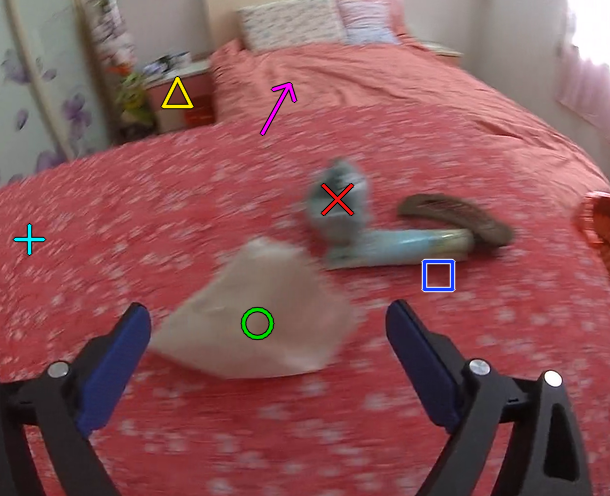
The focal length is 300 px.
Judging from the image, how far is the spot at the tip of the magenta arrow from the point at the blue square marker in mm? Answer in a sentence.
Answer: The estimated distance from the point at the blue square marker to the spot at the tip of the magenta arrow is 1186 mm.
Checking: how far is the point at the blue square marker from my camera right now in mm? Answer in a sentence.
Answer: In camera coordinates, the point at the blue square marker has a depth of 206 mm.
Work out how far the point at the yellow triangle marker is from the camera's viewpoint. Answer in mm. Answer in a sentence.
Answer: The point at the yellow triangle marker appears at a camera distance of 1540 mm.
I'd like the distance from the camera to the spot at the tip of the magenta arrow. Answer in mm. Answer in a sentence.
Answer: From where the picture was taken, the spot at the tip of the magenta arrow is about 1144 mm away.
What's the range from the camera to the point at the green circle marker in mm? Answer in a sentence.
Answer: Measured from the camera, the point at the green circle marker is 138 mm away.
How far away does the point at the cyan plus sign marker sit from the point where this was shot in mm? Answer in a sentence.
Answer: In camera coordinates, the point at the cyan plus sign marker has a depth of 236 mm.
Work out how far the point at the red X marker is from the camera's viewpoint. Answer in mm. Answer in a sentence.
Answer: The camera is separated from the point at the red X marker by 214 mm.
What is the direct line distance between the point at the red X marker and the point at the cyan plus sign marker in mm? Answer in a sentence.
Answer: As the crow flies, the point at the red X marker to the point at the cyan plus sign marker is 335 mm.
